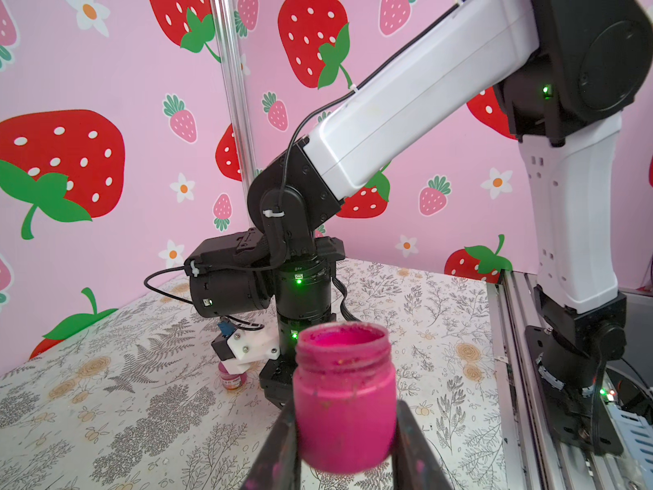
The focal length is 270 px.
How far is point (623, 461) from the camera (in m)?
0.295
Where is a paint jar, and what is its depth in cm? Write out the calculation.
Pixel: (343, 376)
Edges: (294, 400), (396, 395)
Size in the image = √((396 - 294)² + (400 - 395)²) = 102 px
True size ≈ 2.8 cm
Distance = focal length × true size / size in the image = 270 × 2.8 / 102 = 7.4 cm
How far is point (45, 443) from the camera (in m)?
0.319
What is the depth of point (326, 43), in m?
0.588
